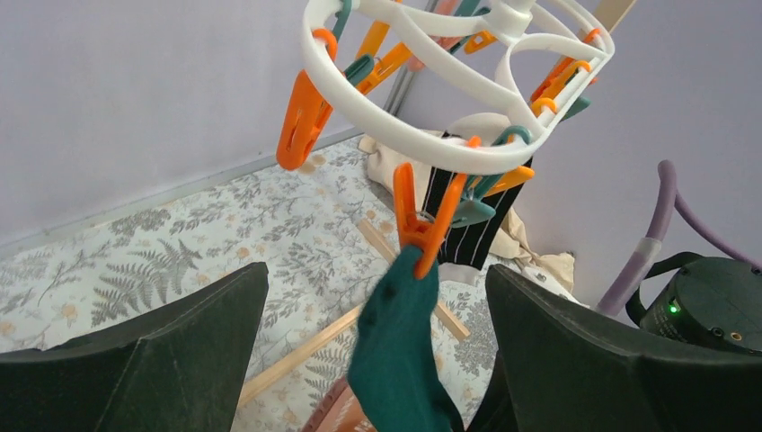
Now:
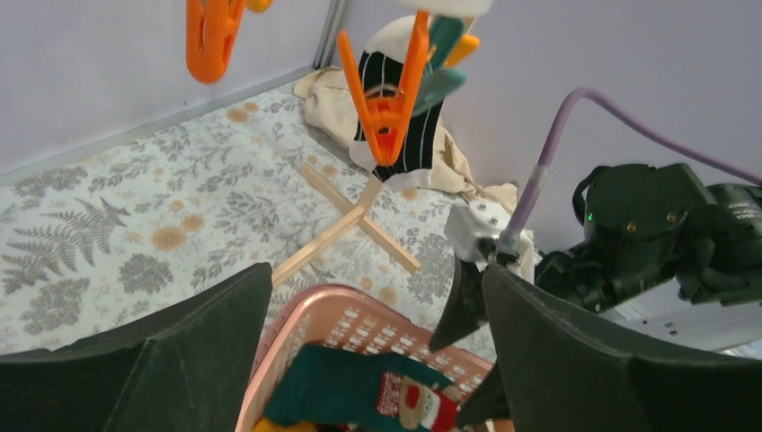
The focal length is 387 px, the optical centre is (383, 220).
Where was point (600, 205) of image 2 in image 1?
moved
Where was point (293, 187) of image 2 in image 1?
[350, 242]
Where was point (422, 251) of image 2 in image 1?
[472, 318]
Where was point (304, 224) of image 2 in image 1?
[358, 280]
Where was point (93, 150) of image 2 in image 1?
[178, 194]
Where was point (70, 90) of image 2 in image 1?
[168, 143]
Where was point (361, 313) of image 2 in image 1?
hidden
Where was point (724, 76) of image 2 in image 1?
out of view
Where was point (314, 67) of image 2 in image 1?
hidden
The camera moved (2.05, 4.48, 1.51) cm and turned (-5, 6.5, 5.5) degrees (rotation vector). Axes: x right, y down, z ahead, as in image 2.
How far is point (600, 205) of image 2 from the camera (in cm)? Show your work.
In image 1: it moved, so can't triangulate
Depth by eye ~ 25.0 cm
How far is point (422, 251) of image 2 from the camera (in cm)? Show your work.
In image 1: (472, 318)
Lens distortion: small
With the camera's turn undone = (472, 318) rotated by (5, -6.5, -5.5) degrees = (433, 275)
Parallax in y = 275 - 251 = 24 px
Pixels from centre = 275 - 220 = 55 px
Depth = (focal length * move down - pixels from centre * move ahead) / parallax = (387 * 4.48 - 55 * 1.51) / 24 = (1733.76 - 83.05) / 24 = 1650.71 / 24 = 68.8 cm
